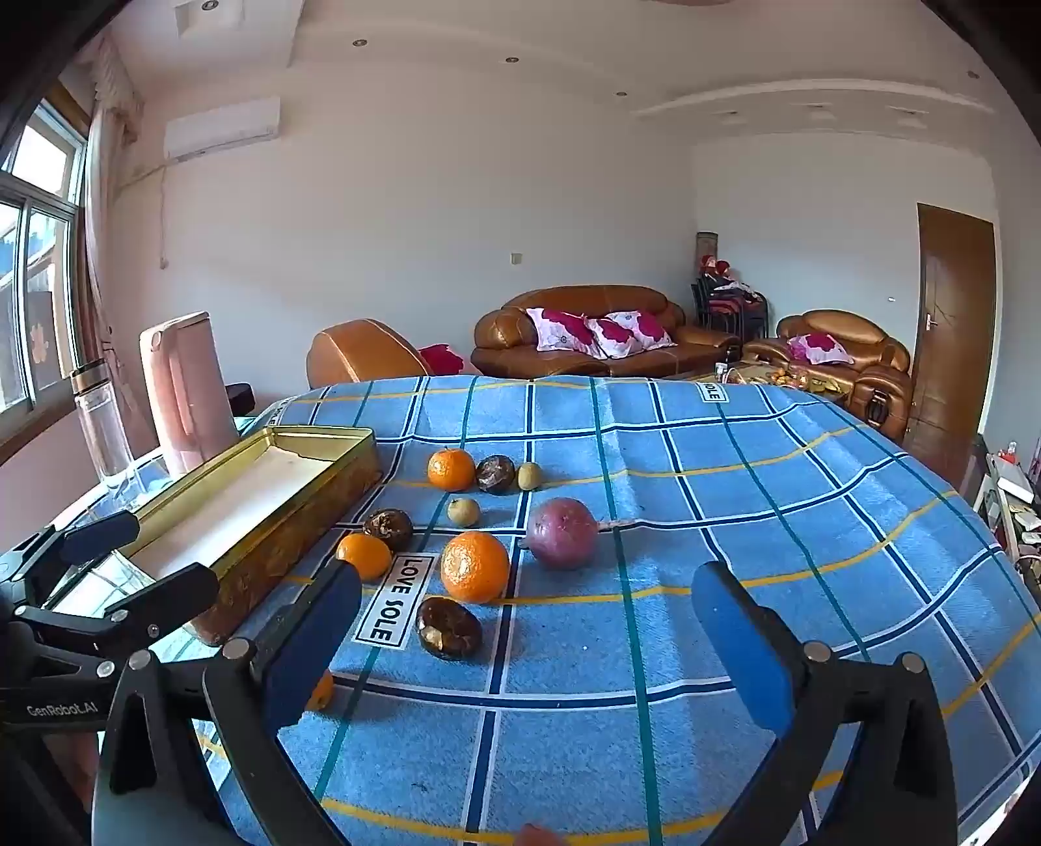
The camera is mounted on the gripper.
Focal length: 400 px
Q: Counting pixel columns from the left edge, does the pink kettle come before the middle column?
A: yes
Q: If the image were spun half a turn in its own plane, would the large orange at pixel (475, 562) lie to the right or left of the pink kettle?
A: left
